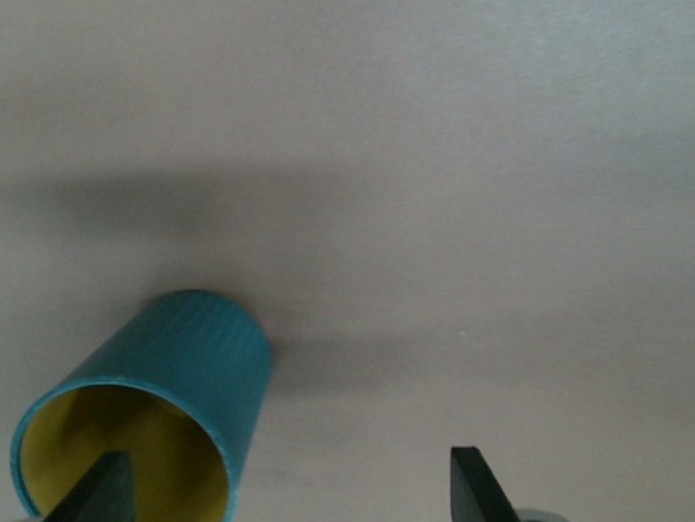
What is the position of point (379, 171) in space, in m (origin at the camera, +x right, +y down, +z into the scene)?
(0.014, -0.040, 0.245)

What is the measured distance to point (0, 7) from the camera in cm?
23.1

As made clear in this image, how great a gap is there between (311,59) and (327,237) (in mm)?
79

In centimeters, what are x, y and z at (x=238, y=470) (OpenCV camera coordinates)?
(-3.8, 7.2, 18.5)

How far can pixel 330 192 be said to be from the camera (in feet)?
0.815

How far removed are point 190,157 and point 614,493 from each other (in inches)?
10.80

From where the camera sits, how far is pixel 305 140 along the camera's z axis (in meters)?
0.242

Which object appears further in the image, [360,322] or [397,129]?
[360,322]

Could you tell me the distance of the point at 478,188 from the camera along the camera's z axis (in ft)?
0.806

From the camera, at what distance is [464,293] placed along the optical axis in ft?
0.851

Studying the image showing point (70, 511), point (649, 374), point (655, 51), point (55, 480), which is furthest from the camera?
point (649, 374)

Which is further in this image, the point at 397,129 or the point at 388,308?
the point at 388,308

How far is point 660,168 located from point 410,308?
0.415 feet

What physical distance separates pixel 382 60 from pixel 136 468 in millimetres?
207

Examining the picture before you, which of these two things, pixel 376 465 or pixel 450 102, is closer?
pixel 450 102

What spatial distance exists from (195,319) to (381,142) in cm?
11.3

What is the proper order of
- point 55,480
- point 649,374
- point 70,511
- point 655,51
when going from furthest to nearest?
point 649,374, point 655,51, point 55,480, point 70,511

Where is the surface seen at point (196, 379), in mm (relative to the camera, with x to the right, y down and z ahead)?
(-54, 42, 191)

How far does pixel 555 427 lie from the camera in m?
0.277

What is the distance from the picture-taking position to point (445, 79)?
0.766 feet

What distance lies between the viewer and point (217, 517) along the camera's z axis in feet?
0.641

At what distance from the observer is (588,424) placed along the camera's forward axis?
0.906 ft

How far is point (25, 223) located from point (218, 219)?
0.096 m
